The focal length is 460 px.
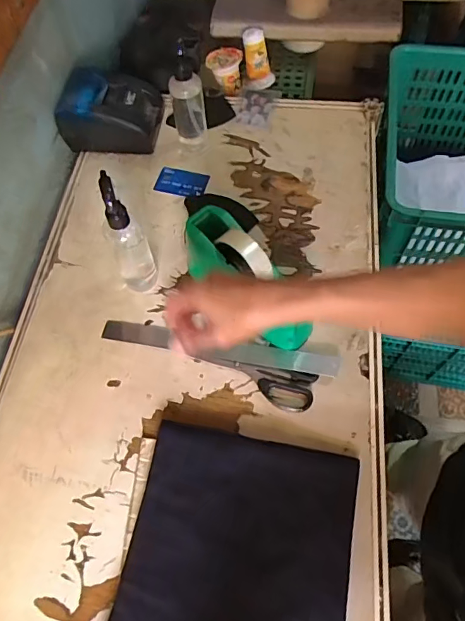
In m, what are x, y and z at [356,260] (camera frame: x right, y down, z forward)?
(0.180, -0.073, 0.674)

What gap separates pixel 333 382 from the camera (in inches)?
23.20

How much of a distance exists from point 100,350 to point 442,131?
0.87 metres

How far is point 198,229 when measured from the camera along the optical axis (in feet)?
1.98

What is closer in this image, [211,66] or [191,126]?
[191,126]

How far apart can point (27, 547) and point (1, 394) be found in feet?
0.63

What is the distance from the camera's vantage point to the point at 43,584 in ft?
1.66

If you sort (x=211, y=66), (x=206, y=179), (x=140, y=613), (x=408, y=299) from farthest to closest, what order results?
(x=211, y=66) > (x=206, y=179) > (x=140, y=613) > (x=408, y=299)

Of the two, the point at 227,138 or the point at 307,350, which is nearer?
the point at 307,350

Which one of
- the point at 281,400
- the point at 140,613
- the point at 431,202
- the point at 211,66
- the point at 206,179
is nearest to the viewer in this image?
the point at 140,613

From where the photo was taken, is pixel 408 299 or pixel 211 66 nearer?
pixel 408 299

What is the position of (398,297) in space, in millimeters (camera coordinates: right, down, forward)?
(139, -11, 389)

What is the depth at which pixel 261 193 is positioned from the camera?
74.1cm

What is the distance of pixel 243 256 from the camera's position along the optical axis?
1.858 ft

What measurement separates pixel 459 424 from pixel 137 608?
3.440 ft

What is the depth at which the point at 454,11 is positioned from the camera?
3.373ft

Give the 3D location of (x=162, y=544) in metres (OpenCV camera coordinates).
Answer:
(-0.077, 0.255, 0.505)

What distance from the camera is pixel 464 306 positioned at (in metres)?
0.38

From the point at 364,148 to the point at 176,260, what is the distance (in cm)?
37.4

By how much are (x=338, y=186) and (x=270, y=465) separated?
17.57 inches

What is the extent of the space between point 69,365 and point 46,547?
22.0 centimetres

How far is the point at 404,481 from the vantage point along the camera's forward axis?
2.288 feet

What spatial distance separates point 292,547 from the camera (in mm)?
497
